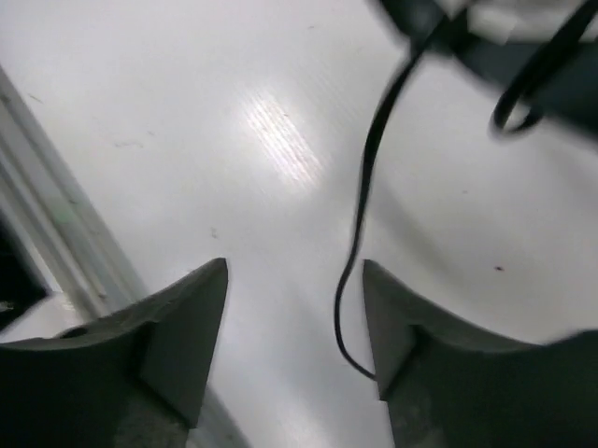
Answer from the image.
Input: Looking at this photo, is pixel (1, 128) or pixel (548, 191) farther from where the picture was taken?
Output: Pixel (1, 128)
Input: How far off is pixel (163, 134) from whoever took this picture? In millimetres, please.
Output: About 351mm
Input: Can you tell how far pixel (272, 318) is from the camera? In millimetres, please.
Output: About 322mm
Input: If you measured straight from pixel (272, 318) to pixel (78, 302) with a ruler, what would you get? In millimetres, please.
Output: About 189mm
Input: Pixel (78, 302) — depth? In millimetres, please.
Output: About 345mm
